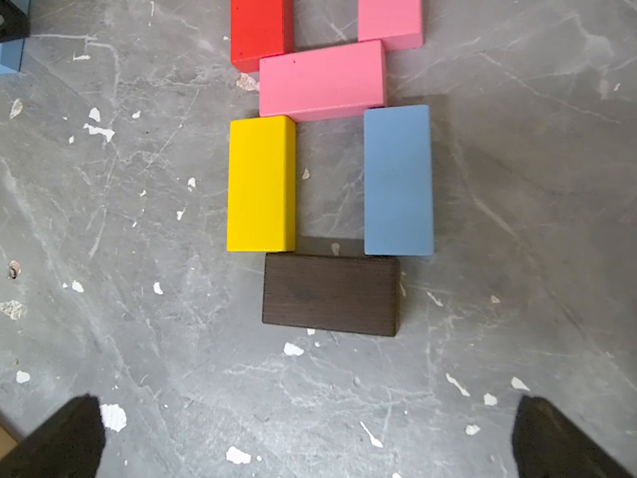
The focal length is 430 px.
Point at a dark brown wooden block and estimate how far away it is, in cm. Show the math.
Position in the image: (321, 291)
Opposite edges: (263, 291), (398, 297)
Size in pixels = sqrt((398 - 263)^2 + (297 - 291)^2) = 135 px
Real size: about 5.9 cm
Depth = focal length * real size / size in pixels = 430 * 5.9 / 135 = 18.8 cm
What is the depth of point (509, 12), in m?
0.193
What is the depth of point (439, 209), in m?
0.190
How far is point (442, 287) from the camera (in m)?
0.184
